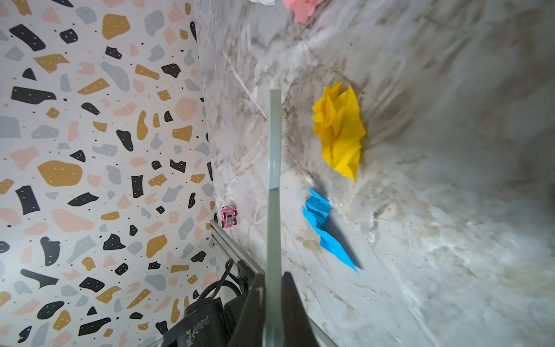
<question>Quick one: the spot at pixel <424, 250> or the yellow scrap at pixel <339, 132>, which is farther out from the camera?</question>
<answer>the yellow scrap at pixel <339, 132></answer>
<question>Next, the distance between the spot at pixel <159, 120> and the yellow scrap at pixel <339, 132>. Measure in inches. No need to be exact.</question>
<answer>roughly 19 in</answer>
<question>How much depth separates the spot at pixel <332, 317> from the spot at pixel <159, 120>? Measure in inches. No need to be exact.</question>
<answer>roughly 11 in</answer>
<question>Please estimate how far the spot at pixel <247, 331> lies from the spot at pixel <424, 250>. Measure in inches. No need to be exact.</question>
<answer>roughly 5 in</answer>
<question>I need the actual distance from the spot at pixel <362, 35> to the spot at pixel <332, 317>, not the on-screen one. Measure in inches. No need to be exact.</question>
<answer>roughly 10 in</answer>
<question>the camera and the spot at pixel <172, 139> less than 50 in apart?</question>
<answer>yes</answer>
